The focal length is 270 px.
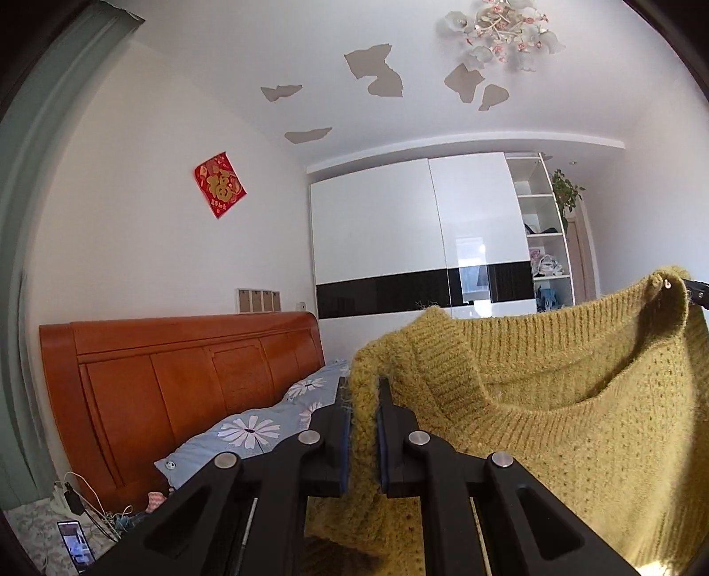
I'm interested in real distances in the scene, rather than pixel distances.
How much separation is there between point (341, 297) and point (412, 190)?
1017 millimetres

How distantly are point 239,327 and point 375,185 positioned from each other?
61.11 inches

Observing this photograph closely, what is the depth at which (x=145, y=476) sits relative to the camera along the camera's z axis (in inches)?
21.75

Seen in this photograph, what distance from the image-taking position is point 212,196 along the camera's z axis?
1.227 meters

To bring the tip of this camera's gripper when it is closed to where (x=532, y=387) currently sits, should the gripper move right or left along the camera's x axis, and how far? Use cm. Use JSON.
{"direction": "right", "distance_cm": 9.1}

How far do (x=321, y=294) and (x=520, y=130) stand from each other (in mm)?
2257

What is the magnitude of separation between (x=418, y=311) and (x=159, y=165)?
6.138 ft

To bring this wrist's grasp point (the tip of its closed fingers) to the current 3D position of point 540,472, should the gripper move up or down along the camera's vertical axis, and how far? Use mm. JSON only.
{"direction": "down", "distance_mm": 48}

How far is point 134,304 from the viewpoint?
0.803 metres

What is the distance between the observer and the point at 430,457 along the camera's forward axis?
0.067m

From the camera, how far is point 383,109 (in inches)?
61.12

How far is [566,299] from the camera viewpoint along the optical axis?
175.8 cm

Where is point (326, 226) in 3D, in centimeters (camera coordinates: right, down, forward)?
(-25.5, -73.4, 219.9)

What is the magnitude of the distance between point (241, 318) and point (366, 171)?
1594mm

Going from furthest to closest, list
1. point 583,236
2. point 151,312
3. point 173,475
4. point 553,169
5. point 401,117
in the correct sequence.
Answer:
point 583,236 → point 553,169 → point 401,117 → point 151,312 → point 173,475

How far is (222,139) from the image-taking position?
125.3cm

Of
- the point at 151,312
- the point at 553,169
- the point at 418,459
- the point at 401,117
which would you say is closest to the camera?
the point at 418,459

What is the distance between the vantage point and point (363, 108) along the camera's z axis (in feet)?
5.042

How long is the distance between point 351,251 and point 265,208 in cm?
76.1

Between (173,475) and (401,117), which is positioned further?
(401,117)

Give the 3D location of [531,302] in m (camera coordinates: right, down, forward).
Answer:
(1.290, -0.093, 1.753)

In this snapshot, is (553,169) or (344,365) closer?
(344,365)

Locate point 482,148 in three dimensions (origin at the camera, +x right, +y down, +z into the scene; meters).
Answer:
(1.074, -1.427, 1.876)

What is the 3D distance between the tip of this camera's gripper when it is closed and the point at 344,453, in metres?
0.056

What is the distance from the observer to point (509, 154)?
1789 millimetres

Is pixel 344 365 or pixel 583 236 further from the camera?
pixel 583 236

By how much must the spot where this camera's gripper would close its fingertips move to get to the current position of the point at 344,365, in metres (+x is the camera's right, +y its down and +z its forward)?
(-0.083, 0.287, 1.607)
